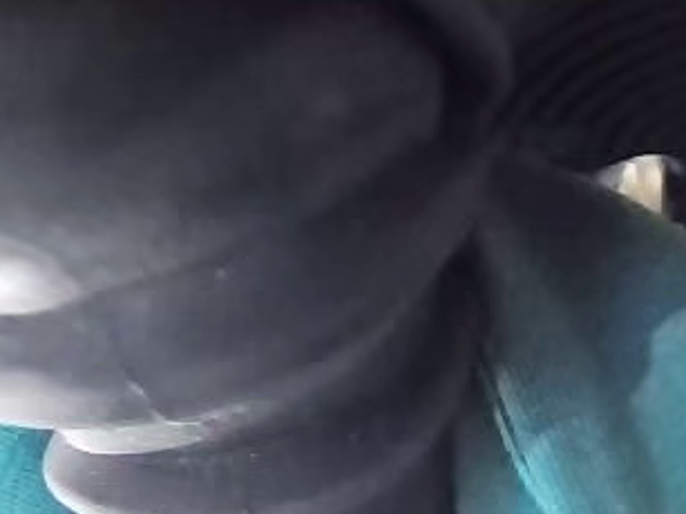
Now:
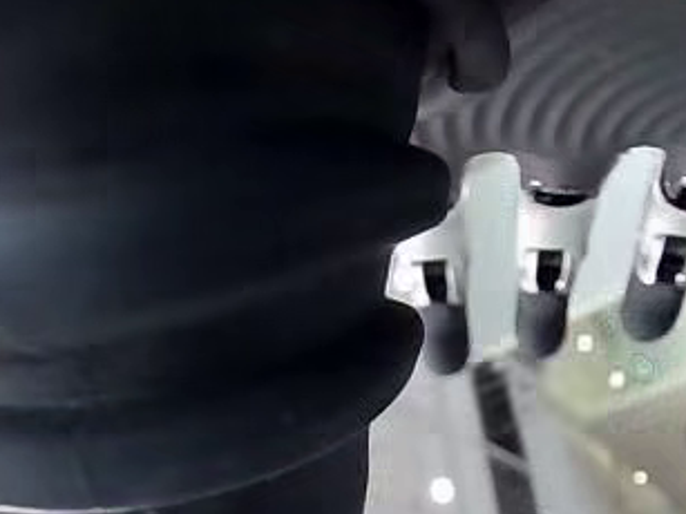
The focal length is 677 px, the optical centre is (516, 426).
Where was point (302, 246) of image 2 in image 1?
on the gripper
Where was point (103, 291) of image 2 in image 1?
on the gripper
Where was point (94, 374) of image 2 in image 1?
on the gripper
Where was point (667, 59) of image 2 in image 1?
on the gripper
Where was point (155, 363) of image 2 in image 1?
on the gripper
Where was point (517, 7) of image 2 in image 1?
on the gripper
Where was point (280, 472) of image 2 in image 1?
on the gripper
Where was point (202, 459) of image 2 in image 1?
on the gripper
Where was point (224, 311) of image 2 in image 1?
on the gripper
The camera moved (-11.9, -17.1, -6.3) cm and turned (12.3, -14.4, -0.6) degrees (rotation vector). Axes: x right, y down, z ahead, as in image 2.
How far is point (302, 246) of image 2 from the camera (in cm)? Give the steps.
Match in image 1: it moves with the camera, so can't triangulate
Depth: about 5.8 cm
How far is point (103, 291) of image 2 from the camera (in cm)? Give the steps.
Match in image 1: it moves with the camera, so can't triangulate
Depth: about 5.3 cm
